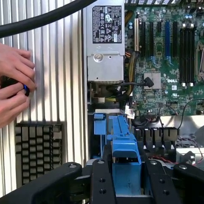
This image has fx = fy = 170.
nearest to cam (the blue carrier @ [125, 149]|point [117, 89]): blue carrier @ [125, 149]
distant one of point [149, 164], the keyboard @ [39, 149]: keyboard @ [39, 149]
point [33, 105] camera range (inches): 18.8
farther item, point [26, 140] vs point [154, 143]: point [26, 140]
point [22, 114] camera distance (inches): 18.8
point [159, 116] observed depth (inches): 17.0
